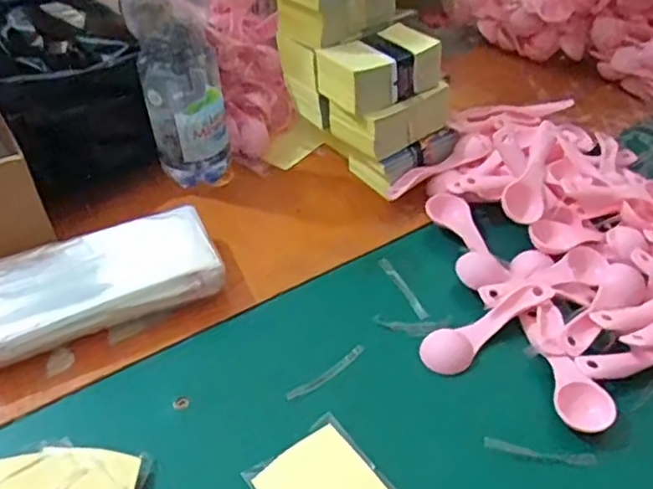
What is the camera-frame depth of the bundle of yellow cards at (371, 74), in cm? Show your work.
Edge pixels: (318, 90), (441, 49)
Real size parallel to the image plane: about 11.5 cm
Apparent size = sqrt((441 - 318)^2 + (90 - 49)^2) = 130 px
Focal length: about 650 px
Distance = focal length * real size / apparent size = 650 * 11.5 / 130 = 57.5 cm
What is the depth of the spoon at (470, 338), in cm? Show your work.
Edge pixels: (421, 362), (554, 293)
Real size parallel to the image plane: about 11.1 cm
Apparent size = sqrt((554 - 421)^2 + (362 - 293)^2) = 150 px
Distance = focal length * real size / apparent size = 650 * 11.1 / 150 = 48.1 cm
